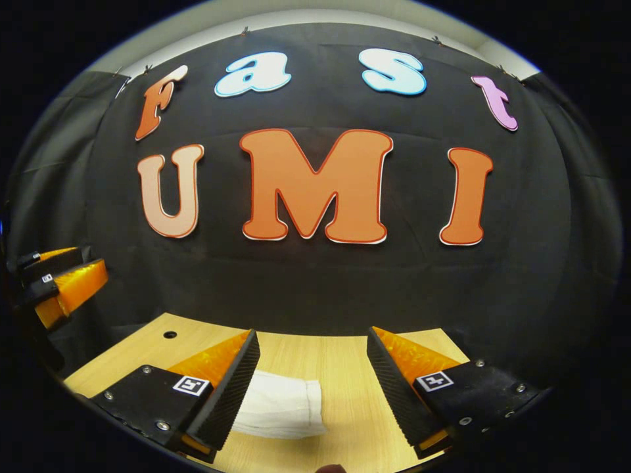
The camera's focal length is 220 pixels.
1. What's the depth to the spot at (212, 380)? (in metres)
Roughly 0.071 metres.
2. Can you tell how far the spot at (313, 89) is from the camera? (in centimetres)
41.4 centimetres.
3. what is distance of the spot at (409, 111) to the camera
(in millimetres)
It's roughly 421 millimetres from the lens.
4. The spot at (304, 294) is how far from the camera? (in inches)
The depth is 22.0 inches.
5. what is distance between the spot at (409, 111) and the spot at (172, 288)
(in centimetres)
It's about 94.8 centimetres.
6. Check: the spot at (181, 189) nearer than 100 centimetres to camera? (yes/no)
yes
